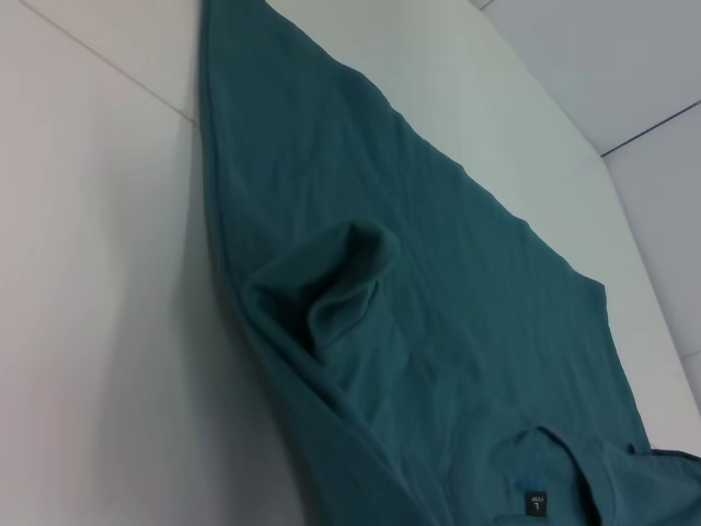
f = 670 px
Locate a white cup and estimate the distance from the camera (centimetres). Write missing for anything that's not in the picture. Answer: missing
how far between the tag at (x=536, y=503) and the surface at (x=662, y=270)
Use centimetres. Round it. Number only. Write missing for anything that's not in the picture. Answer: 70
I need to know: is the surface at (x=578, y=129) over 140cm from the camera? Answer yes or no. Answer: No.
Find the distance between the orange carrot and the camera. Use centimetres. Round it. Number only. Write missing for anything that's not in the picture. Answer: missing
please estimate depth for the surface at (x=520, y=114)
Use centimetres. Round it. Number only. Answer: 83
